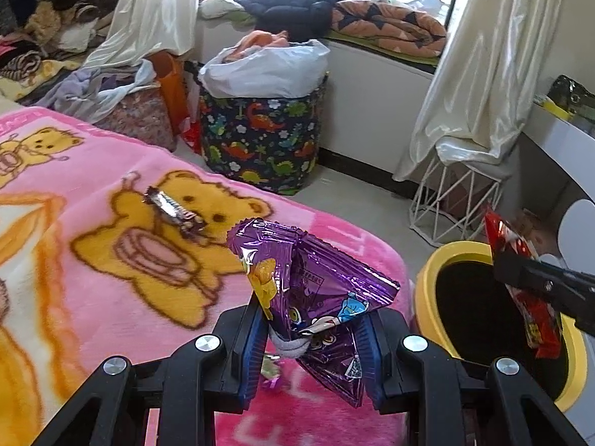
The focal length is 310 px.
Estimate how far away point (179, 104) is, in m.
1.473
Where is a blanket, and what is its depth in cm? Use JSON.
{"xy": [396, 29], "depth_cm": 118.9}
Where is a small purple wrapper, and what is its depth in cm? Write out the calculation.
Location: (309, 288)
Edges: (283, 338), (335, 248)
Apparent span = sqrt((335 - 283)^2 + (338 - 248)^2) = 104 px
Real span: about 3.4 cm
Distance from the camera = focal length * real span / apparent span = 310 * 3.4 / 104 = 10.1 cm
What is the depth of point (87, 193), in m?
0.315
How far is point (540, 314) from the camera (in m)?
0.137
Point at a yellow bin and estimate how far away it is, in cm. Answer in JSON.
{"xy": [483, 304], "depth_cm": 40.9}
